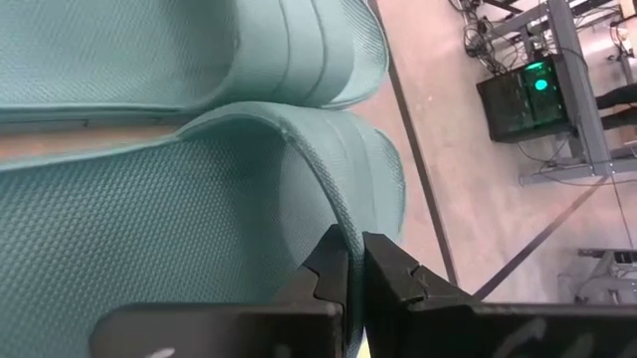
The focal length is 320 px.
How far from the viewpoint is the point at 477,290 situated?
1955 mm

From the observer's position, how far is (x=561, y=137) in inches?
99.23

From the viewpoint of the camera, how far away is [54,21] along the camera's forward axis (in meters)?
0.112

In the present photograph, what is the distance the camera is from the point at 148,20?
0.131 m

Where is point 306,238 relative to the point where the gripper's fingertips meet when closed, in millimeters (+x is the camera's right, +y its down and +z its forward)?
(-16, 4, 20)

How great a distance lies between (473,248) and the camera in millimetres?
2003

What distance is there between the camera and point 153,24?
13.1 cm

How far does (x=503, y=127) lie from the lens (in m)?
2.292

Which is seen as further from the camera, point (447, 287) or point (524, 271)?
point (524, 271)

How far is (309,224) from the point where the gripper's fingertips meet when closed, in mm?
25

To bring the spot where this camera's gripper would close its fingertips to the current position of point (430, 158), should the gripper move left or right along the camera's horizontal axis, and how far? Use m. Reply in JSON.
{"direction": "right", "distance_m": 0.634}

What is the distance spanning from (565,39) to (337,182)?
2.673 metres

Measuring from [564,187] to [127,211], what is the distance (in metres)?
3.705

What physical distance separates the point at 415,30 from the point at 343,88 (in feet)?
6.923

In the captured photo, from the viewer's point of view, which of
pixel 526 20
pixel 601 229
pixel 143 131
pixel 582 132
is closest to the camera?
pixel 143 131

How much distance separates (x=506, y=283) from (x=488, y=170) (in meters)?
0.772

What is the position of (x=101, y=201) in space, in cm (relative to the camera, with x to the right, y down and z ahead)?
(-7.0, 0.7, 10.3)

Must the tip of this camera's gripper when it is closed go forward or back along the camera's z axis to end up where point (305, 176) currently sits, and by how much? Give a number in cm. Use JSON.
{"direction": "forward", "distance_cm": 2.0}

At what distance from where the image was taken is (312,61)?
0.456 ft

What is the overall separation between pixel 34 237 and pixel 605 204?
4777 mm

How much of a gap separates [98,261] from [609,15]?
3.235 meters

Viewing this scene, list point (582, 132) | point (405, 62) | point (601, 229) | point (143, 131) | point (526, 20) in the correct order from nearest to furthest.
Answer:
point (143, 131) → point (405, 62) → point (582, 132) → point (526, 20) → point (601, 229)

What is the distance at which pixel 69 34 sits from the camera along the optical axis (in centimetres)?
11.4

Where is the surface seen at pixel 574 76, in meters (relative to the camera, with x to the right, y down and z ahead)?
(1.607, -0.659, 2.021)

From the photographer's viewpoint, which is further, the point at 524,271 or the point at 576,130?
the point at 524,271

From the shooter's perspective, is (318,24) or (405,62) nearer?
(318,24)

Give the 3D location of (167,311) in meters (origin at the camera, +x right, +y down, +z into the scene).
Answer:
(-0.017, 0.014, 0.035)
